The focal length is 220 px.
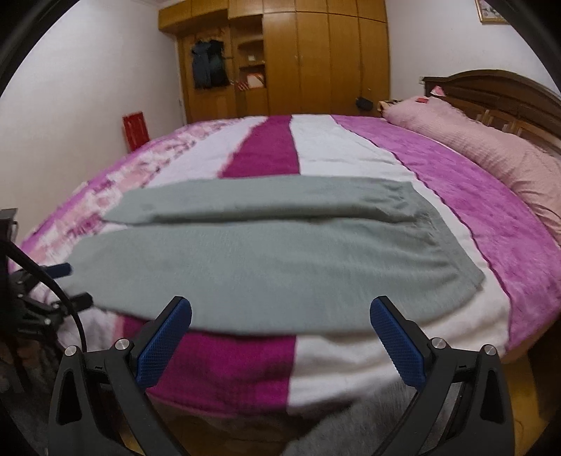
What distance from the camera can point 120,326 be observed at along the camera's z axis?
0.536 ft

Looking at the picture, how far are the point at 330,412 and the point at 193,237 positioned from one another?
0.861 feet

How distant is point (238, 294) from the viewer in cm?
19.7

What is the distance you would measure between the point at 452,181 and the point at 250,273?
21.74 inches

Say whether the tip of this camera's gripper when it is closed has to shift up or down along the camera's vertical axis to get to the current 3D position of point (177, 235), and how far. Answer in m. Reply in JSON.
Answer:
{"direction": "up", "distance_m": 0.037}

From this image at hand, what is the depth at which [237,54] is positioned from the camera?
2.360 metres

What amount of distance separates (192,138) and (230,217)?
0.773 metres

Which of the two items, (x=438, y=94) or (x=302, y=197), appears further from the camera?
(x=438, y=94)

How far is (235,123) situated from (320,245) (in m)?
1.192

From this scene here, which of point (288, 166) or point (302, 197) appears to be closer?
point (302, 197)

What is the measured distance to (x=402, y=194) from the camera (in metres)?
0.340

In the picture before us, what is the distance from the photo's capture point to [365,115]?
2.405 metres

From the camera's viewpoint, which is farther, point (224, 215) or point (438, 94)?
point (438, 94)

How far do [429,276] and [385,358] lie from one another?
0.360 feet

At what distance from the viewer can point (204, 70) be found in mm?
2404

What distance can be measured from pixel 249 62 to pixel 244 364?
3.572 m

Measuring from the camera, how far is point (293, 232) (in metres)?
0.270

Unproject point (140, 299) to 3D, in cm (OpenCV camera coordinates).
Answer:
(-14.9, 6.8, 18.8)

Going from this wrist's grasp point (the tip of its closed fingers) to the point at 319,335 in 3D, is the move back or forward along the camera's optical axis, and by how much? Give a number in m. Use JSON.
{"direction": "forward", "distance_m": 0.034}

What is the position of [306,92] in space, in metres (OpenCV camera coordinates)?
(0.325, -1.833, 2.324)

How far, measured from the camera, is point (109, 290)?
197 mm

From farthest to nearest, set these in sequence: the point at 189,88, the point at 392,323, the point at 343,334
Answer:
the point at 189,88
the point at 343,334
the point at 392,323

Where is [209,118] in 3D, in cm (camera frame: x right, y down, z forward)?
(-118.1, -193.1, 305.8)

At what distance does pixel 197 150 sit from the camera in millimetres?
663

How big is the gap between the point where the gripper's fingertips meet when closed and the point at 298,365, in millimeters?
73

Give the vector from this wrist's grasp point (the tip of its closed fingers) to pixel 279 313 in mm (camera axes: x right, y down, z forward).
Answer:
(-3, 31, 50)

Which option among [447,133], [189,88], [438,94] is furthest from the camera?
[189,88]
